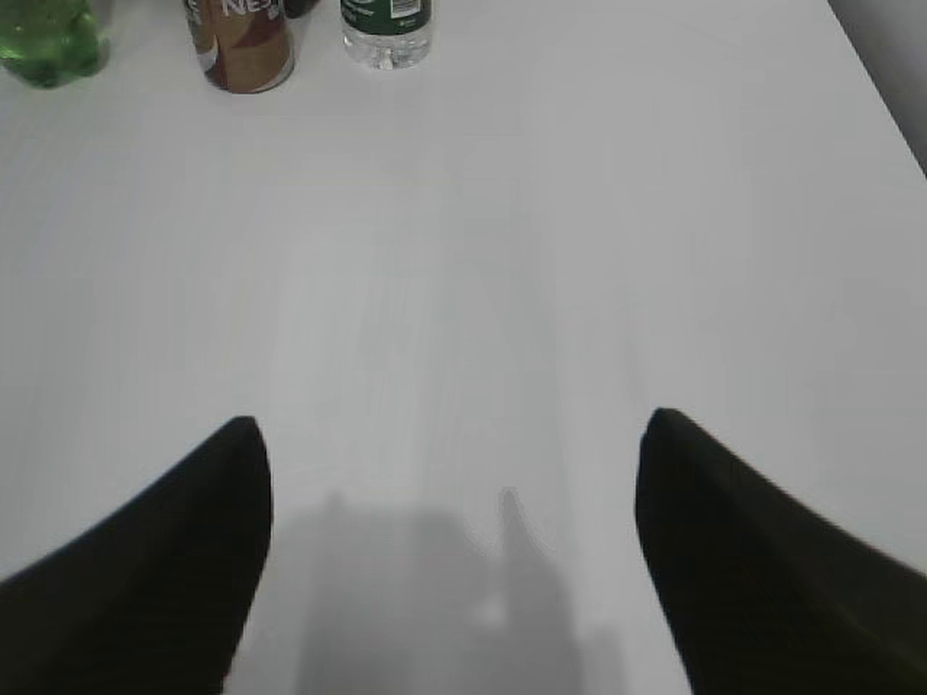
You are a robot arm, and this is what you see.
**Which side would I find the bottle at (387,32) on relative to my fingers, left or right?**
Left

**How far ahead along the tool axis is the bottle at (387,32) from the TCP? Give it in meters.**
Approximately 0.282 m

